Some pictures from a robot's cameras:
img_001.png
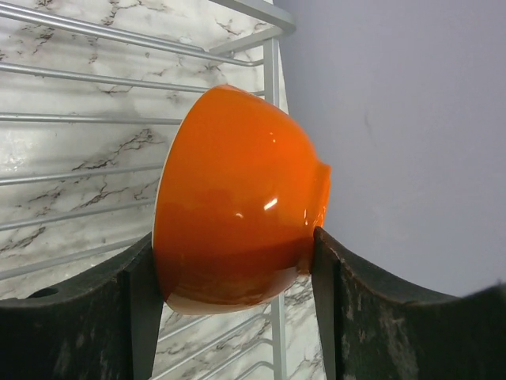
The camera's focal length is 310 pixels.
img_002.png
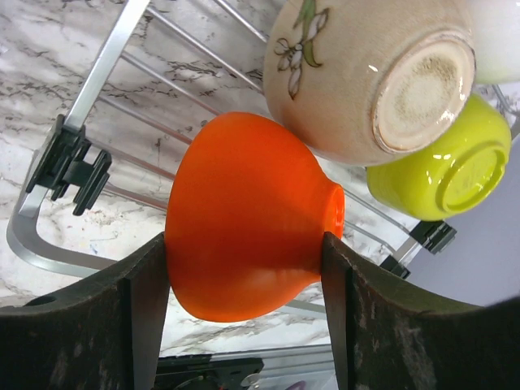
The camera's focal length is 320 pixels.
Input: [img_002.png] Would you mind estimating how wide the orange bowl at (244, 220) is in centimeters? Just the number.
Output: 7
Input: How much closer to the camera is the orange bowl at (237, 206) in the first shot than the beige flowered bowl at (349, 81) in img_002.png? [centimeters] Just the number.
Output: 3
